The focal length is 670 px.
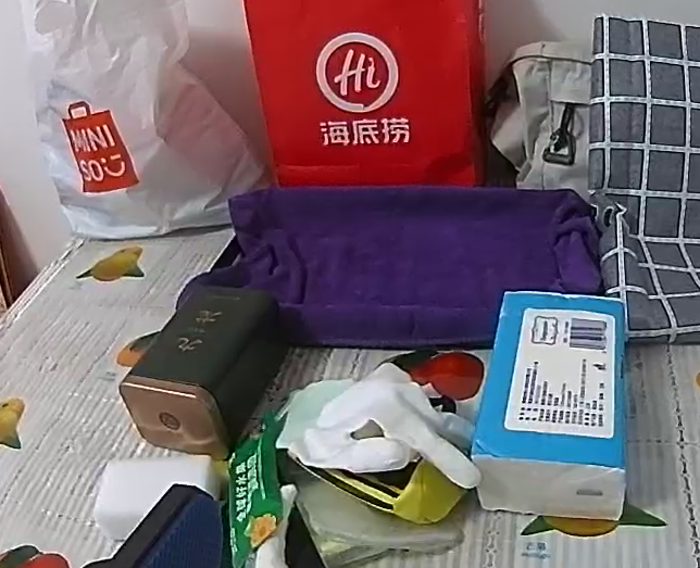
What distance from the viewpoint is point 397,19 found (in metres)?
0.618

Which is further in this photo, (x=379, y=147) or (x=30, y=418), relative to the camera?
(x=379, y=147)

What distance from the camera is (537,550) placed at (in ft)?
1.189

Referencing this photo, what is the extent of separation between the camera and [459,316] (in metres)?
0.508

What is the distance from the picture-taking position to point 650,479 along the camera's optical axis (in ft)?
1.266

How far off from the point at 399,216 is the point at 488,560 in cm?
40.3

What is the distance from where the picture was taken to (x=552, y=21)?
0.695 m

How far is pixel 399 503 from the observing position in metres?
0.368

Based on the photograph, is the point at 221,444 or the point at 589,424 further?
the point at 221,444

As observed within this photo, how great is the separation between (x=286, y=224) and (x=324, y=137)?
0.101 meters

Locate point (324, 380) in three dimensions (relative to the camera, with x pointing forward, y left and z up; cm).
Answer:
(52.2, 2.1, -7.5)

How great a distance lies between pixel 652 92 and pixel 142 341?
1.707 ft

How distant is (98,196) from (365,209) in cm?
30.5

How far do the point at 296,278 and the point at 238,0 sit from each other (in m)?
0.375

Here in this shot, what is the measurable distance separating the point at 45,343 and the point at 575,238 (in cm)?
52.4

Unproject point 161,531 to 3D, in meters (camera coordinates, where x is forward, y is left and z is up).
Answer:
(0.097, 0.031, -0.038)

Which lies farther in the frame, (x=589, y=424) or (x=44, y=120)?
(x=44, y=120)

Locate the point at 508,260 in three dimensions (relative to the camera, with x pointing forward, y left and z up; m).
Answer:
(0.612, -0.147, 0.023)

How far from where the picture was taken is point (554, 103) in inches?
25.11

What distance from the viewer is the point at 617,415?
36.7 cm

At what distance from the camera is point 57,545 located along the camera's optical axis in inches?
16.50

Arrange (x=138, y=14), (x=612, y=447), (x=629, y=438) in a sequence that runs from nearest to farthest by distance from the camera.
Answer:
1. (x=612, y=447)
2. (x=629, y=438)
3. (x=138, y=14)

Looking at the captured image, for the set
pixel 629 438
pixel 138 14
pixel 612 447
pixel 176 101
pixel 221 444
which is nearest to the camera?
pixel 612 447
